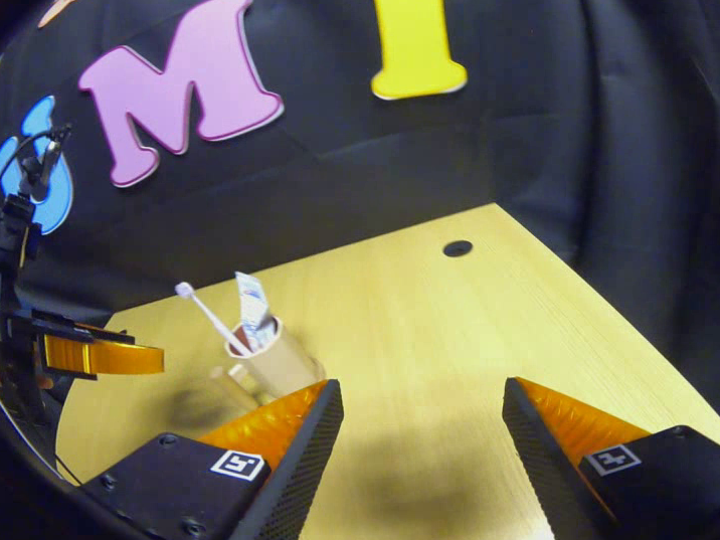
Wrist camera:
Question: Tell me how far into the scene the spot at (x=621, y=182) sits, measured from the camera. Measure in inches. Reply in plain English.
Answer: Looking through the camera, the spot at (x=621, y=182) is about 17.1 inches away.

Question: What's the range from the camera to the spot at (x=544, y=354) in inches? Reply in plain English.
Answer: The estimated depth of the spot at (x=544, y=354) from the camera is 12.2 inches.

Question: How far from the spot at (x=482, y=80) is the spot at (x=621, y=182) in inches? Reply in plain English.
Answer: The vector from the spot at (x=621, y=182) to the spot at (x=482, y=80) has a length of 13.4 inches.

Question: Estimate the distance from the camera to the spot at (x=482, y=80). Measure in inches. Reply in plain English.
Answer: Seen from the camera, the spot at (x=482, y=80) lies at a depth of 17.8 inches.

Question: What's the camera's distance to the spot at (x=358, y=25) in inches? Reply in plain English.
Answer: The z-distance from the camera to the spot at (x=358, y=25) is 14.9 inches.

Question: Is the spot at (x=445, y=459) nearer to the point the photo was taken from than the spot at (x=457, y=3)? Write 1 for yes and 0 for no.
Answer: 1

Question: How far off is the spot at (x=224, y=350) from whoever took this picture in inches? Reply in plain English.
Answer: The range from the camera to the spot at (x=224, y=350) is 20.0 inches.

